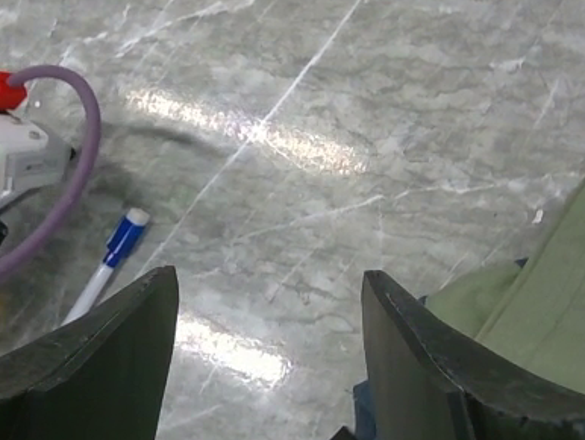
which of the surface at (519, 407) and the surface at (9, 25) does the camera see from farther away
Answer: surface at (9, 25)
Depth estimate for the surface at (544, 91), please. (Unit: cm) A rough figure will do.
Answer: 32
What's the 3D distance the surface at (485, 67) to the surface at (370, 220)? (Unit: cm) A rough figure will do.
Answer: 11
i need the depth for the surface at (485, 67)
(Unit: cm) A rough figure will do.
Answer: 33
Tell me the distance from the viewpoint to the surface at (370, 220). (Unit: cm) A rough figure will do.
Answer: 34
